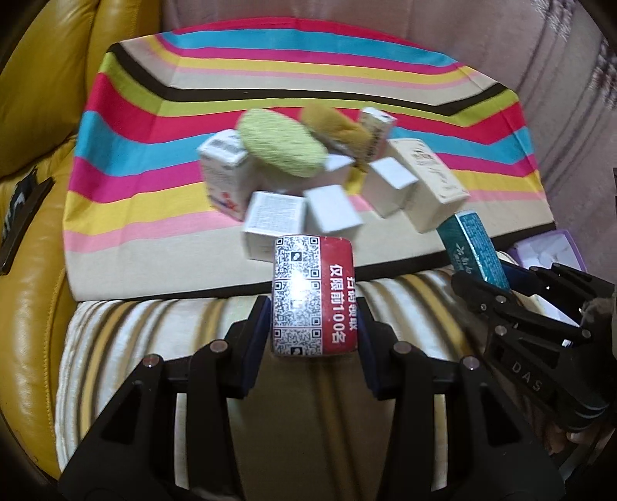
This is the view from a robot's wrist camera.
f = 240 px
Compute the depth of the spot at pixel x=223, y=119 in camera coordinates. Measure in centimetres. Roughly is fine. Use a full sentence.
Along the camera's viewing axis, the spot at pixel x=223, y=119 is 31 centimeters out.

Depth estimate for the spot at pixel x=190, y=169, please. Measure in centimetres. Roughly is fine. Use a full sentence.
The camera is separated from the spot at pixel x=190, y=169 by 24 centimeters.

Work out how far the spot at pixel x=357, y=155 is from the camera's viewpoint. Measure in centimetres. Roughly is fine. Use a full sentence.
The z-distance from the camera to the spot at pixel x=357, y=155 is 22 centimeters.

Camera distance of the spot at pixel x=414, y=268, in centimetres? Roughly is fine. Use a full sentence.
Measured from the camera, the spot at pixel x=414, y=268 is 21 centimeters away.

